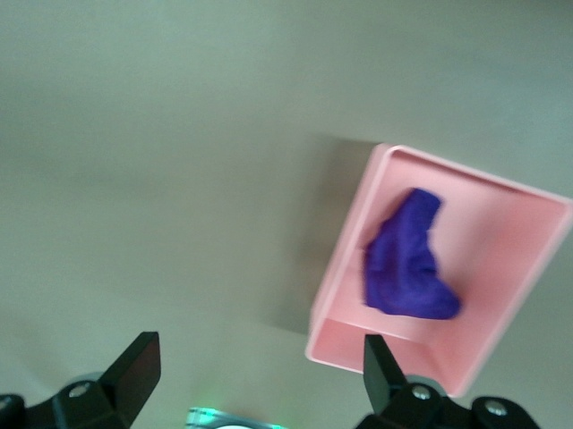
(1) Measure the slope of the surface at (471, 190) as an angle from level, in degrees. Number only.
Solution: 1
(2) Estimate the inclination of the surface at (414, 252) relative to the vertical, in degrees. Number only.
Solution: 69
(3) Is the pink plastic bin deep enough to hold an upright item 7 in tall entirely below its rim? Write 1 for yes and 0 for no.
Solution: 0
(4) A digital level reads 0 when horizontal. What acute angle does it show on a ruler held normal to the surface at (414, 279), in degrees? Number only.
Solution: 57
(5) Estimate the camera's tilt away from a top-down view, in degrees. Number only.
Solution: 20
